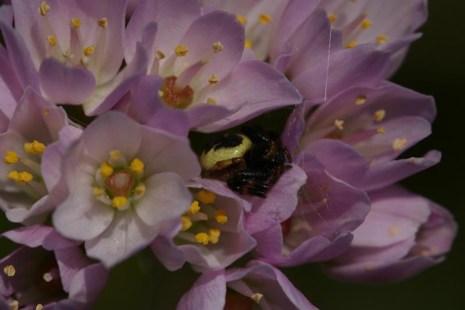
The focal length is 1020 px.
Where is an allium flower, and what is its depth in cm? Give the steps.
Location: (124, 186)
Endpoints: (85, 248), (172, 120)
Apparent size = sqrt((172 - 85)^2 + (248 - 120)^2) = 155 px
Physical size ≈ 1.1 cm
Depth = focal length * physical size / apparent size = 1020 * 1.1 / 155 = 7.2 cm
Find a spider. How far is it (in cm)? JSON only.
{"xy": [246, 160], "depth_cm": 7.8}
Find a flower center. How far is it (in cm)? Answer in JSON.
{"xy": [176, 93], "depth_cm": 8.2}
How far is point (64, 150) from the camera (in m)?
0.071
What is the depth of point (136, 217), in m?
0.076
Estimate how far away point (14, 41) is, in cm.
7.2
